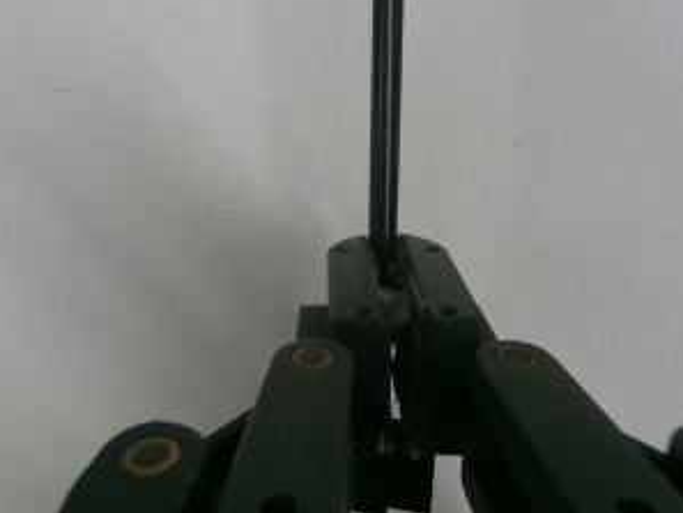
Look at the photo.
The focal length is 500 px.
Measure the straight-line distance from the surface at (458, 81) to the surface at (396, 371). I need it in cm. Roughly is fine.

10

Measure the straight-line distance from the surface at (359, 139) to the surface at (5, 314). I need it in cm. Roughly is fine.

13

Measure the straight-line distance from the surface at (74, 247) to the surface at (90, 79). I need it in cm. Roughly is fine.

5

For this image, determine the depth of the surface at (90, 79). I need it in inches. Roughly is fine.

6

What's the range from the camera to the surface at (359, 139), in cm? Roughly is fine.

16

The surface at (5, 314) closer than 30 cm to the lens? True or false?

True.

